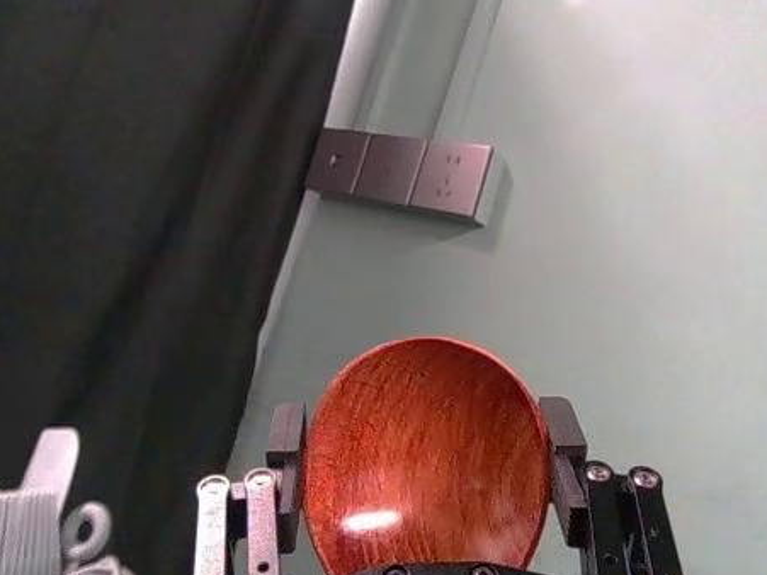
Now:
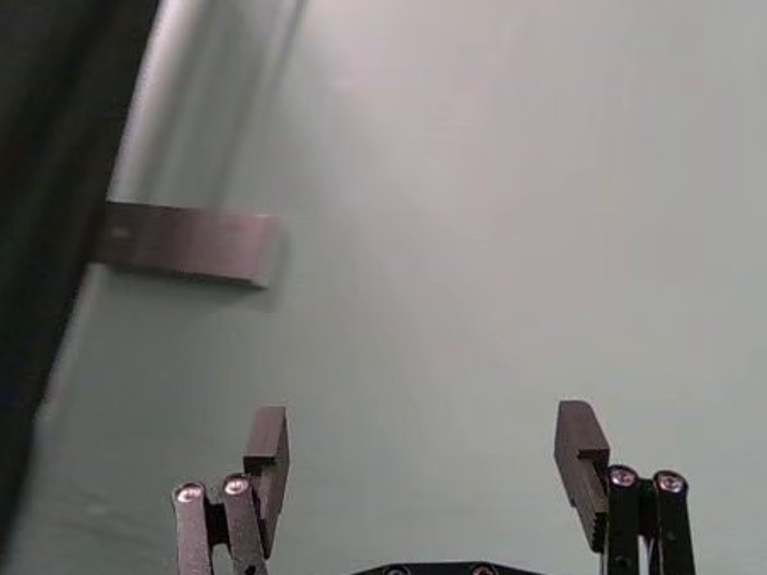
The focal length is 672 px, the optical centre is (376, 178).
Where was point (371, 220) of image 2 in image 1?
[607, 156]
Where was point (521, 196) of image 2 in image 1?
out of view
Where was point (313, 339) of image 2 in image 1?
[536, 284]
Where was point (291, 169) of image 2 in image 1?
[514, 97]
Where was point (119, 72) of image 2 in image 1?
out of view
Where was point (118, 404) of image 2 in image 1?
[331, 330]
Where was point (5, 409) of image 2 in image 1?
[230, 324]
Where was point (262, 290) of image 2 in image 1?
[479, 227]
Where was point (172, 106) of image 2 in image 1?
[386, 29]
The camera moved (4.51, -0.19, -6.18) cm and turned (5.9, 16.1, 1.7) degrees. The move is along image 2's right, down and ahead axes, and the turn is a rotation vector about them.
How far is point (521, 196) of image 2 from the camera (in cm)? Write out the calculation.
Same point in image 1: out of view, so can't triangulate
Estimated depth: about 76.3 cm
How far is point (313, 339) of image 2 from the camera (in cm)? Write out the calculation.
Same point in image 1: (536, 284)
Lens distortion: small
Corrected for the turn = (536, 284) rotated by (-5.9, -16.1, -1.7) degrees = (349, 351)
Parallax in x = 349 - 313 = 36 px
Pixels from centre = 349 - 376 = -27 px
Depth = (focal length * move right - pixels from centre * move ahead) / parallax = (672 * 4.51 - (-27) * (-6.18)) / 36 = (3030.72 - 166.86) / 36 = 2863.86 / 36 = 79.6 cm
